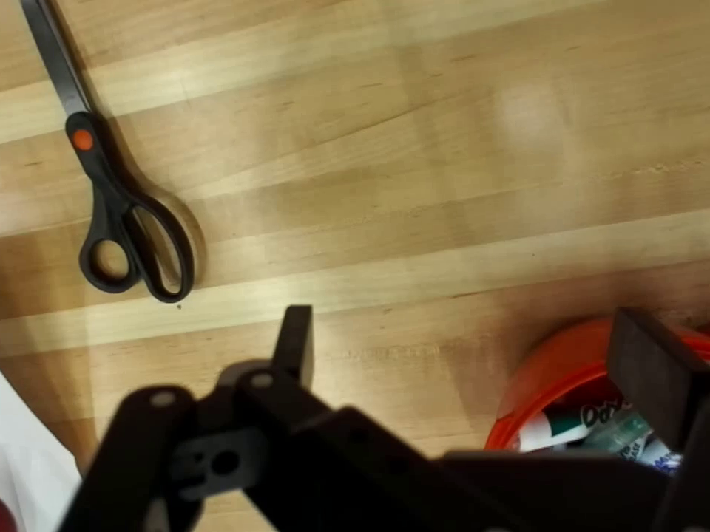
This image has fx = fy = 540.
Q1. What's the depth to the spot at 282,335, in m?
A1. 0.137 m.

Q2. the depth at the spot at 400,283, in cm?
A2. It's roughly 30.6 cm from the lens.

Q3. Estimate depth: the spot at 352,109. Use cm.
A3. The spot at 352,109 sits about 28.0 cm away.

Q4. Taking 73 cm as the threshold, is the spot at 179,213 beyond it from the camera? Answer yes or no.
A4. no

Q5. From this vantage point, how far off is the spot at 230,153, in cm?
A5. Around 29.8 cm.

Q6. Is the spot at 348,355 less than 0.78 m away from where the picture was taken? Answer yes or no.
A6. yes

